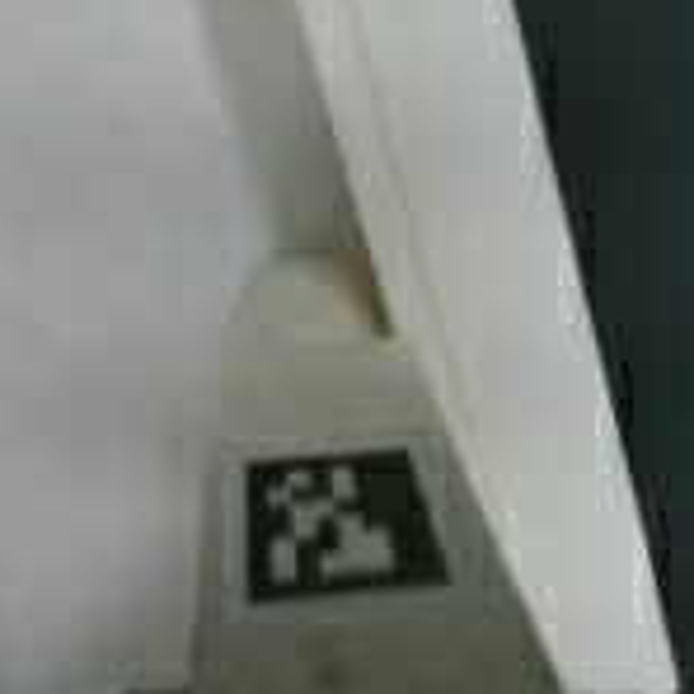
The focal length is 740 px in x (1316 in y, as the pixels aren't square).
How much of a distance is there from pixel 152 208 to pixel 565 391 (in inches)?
2.90

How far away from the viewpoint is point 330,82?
0.353ft

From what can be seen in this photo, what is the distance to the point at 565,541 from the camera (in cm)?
12.4

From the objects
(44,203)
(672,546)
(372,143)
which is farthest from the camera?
(672,546)

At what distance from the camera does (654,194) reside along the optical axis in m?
0.146

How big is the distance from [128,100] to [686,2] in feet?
0.334

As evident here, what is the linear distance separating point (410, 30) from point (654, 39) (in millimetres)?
58

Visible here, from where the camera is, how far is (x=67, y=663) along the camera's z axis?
0.147 m

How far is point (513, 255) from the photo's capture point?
11.5cm

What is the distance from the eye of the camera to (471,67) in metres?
0.109

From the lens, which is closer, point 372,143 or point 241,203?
point 372,143

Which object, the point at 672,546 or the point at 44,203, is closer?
the point at 44,203

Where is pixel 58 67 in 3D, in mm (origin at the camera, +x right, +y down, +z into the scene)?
(-51, -28, 128)

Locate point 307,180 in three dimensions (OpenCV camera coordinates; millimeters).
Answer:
(-7, -17, 136)

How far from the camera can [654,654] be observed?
13.0 cm

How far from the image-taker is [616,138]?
143 mm

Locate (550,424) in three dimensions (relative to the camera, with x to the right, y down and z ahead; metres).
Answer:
(0.032, 0.007, 0.120)

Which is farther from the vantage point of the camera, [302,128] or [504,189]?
[302,128]

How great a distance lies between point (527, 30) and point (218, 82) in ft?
0.185

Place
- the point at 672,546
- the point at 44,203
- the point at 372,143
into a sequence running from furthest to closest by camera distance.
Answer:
the point at 672,546, the point at 44,203, the point at 372,143

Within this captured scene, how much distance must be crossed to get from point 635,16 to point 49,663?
0.435 ft

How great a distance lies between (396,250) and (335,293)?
0.75 inches

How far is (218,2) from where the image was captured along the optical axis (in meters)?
0.129
